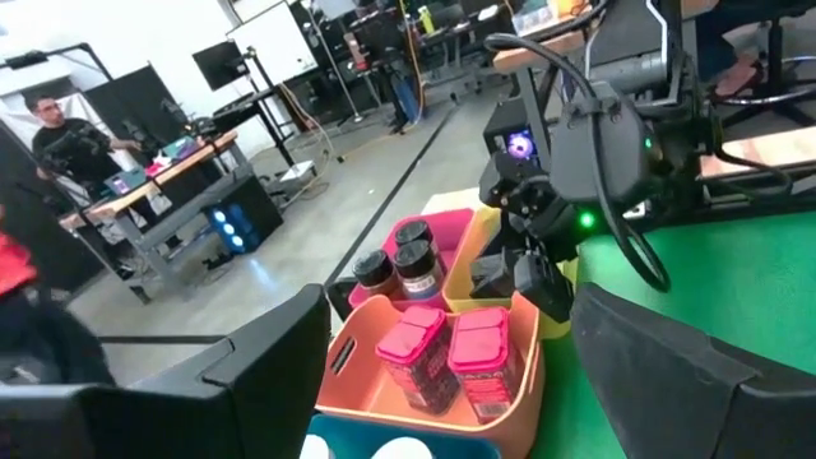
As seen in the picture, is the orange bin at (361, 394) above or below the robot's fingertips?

below

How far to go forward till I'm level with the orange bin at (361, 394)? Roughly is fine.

about 0.25 metres

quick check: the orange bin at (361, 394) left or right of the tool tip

left

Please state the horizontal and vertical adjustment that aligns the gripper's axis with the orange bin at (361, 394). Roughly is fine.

left: 0.06 metres, down: 0.25 metres

